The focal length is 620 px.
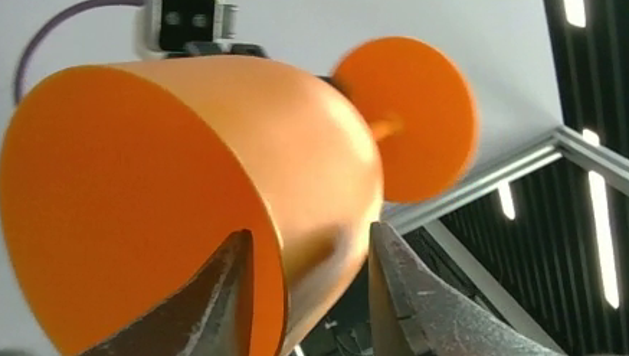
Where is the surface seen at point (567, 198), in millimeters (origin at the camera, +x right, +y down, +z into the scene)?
(1463, 116, 3564)

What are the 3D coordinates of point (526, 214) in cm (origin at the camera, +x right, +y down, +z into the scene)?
(138.4, 23.4, 405.0)

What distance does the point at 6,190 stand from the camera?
0.532 ft

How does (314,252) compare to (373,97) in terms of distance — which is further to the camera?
(373,97)

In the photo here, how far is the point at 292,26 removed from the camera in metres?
0.78

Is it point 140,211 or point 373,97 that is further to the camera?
point 373,97

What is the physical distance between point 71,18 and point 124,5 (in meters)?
0.06

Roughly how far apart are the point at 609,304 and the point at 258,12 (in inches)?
137.56

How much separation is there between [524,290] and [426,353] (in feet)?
15.68

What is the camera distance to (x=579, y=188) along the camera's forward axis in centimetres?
340.9

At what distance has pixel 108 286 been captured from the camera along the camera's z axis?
0.526 feet

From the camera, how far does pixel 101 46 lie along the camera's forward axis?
720 millimetres

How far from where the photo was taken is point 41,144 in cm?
15.5

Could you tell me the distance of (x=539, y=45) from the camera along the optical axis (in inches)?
35.14

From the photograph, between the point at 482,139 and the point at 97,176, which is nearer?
the point at 97,176

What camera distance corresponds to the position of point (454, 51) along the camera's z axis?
85.6cm

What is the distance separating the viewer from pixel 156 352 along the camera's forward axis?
0.08 m

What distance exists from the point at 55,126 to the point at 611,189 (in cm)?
336.6

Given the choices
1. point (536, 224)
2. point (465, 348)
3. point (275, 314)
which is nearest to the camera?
point (465, 348)

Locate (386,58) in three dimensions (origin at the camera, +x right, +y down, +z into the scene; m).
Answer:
(0.032, -0.053, 0.275)

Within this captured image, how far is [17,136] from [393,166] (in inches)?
6.43

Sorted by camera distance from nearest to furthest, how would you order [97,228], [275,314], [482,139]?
[275,314] → [97,228] → [482,139]
